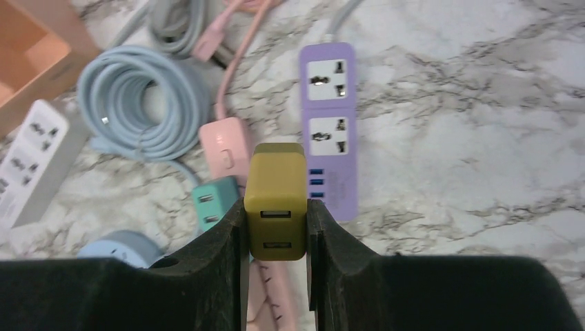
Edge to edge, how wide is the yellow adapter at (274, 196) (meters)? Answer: 0.025 meters.
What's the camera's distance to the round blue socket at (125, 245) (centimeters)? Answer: 32.0 centimeters.
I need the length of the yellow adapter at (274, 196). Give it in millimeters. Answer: 56 millimeters.
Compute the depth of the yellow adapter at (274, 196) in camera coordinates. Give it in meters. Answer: 0.118 meters.
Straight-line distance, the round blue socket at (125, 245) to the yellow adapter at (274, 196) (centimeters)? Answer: 27.7 centimeters.
